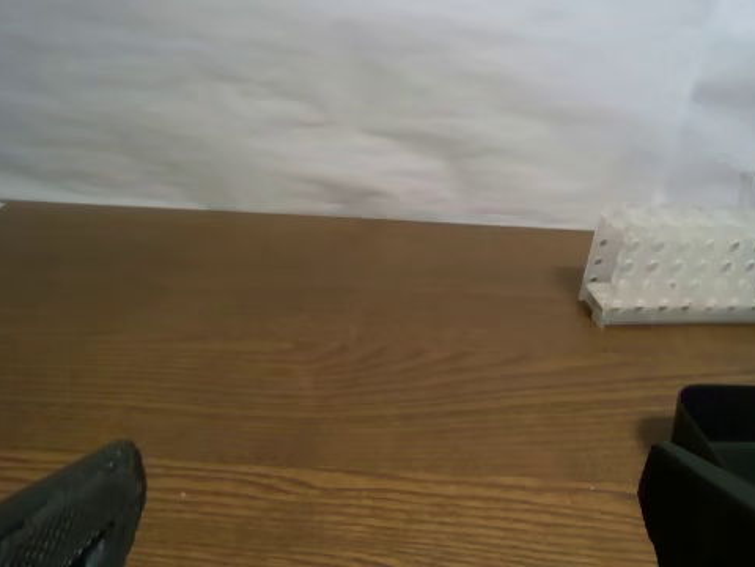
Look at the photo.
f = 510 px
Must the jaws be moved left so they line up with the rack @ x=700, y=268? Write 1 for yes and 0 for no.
0

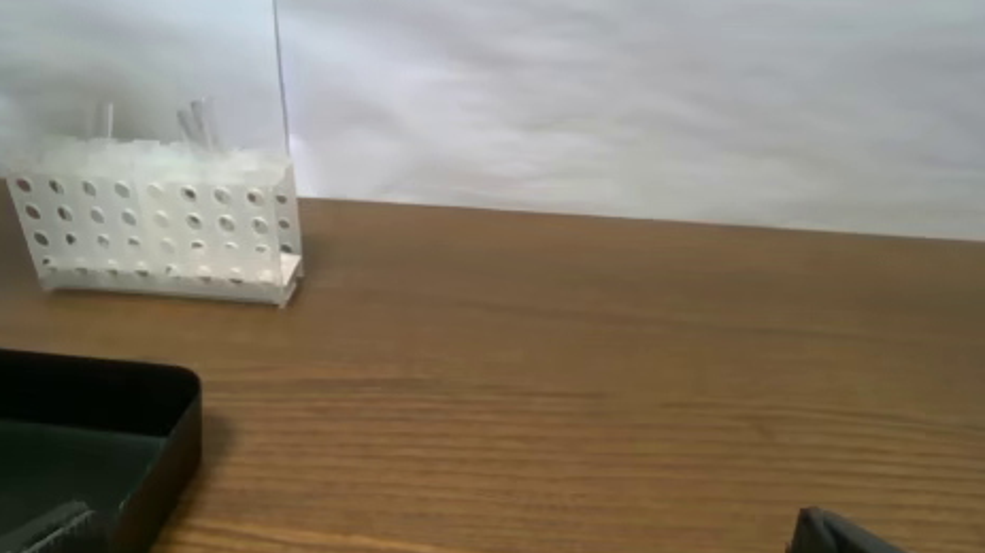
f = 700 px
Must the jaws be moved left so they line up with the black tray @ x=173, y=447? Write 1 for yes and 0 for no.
1

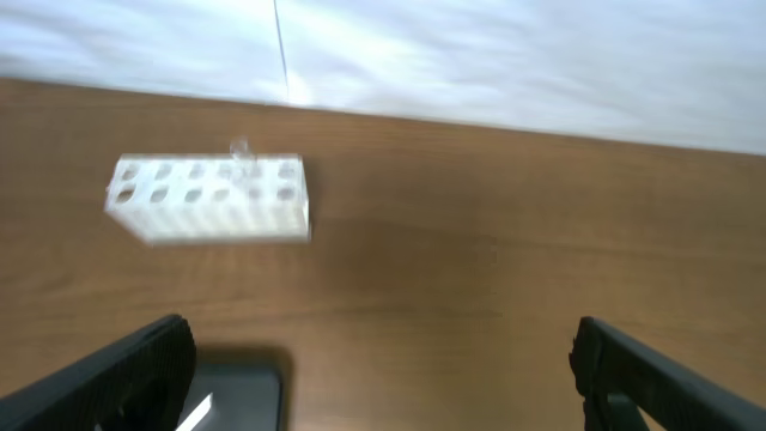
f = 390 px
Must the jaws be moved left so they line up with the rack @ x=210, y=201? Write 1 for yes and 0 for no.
1

